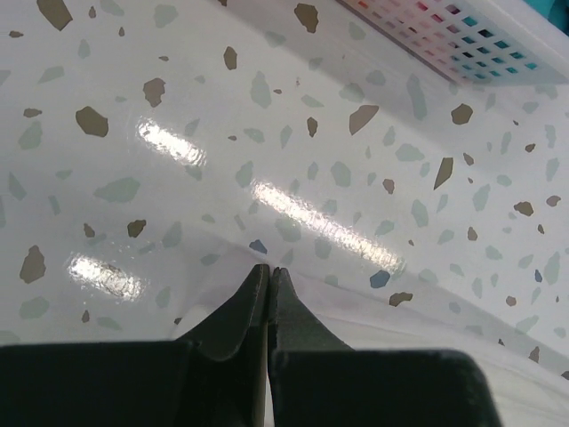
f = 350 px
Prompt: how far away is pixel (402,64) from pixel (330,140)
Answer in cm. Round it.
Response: 8 cm.

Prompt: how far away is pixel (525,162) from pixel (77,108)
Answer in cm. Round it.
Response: 31 cm.

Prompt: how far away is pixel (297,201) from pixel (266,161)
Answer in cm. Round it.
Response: 3 cm.

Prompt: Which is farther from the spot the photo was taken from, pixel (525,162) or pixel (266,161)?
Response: Pixel (525,162).

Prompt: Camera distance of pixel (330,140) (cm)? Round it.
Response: 23 cm.

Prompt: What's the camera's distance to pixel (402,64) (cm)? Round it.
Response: 24 cm.

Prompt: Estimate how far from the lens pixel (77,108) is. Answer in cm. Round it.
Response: 19 cm.

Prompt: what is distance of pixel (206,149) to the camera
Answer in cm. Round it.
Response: 21 cm.

